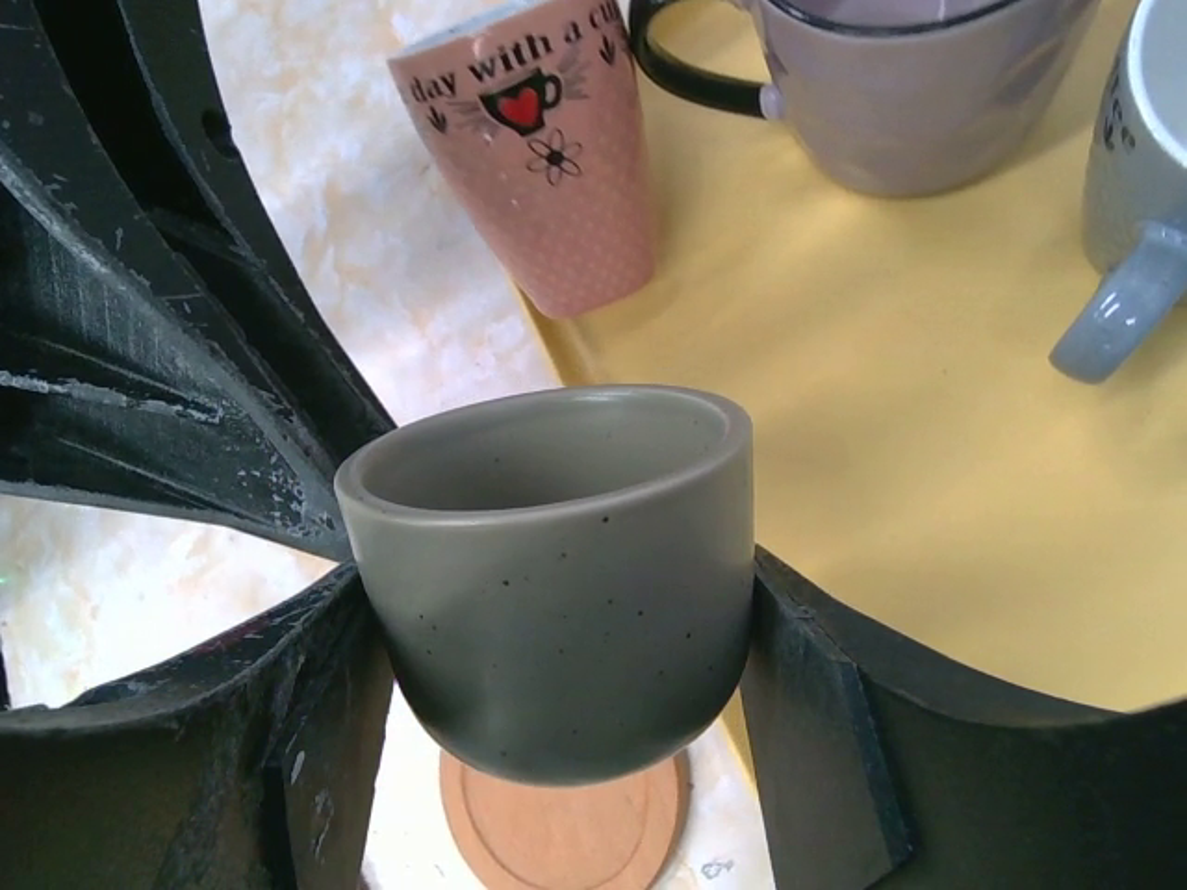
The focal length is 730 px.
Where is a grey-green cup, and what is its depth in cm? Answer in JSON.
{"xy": [553, 542], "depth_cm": 9.1}
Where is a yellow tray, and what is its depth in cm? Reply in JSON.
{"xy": [987, 501], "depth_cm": 21.3}
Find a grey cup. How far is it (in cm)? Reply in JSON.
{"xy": [1135, 184], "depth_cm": 14.7}
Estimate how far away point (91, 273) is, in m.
0.120
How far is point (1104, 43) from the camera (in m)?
0.219
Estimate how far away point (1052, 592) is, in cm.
20.3
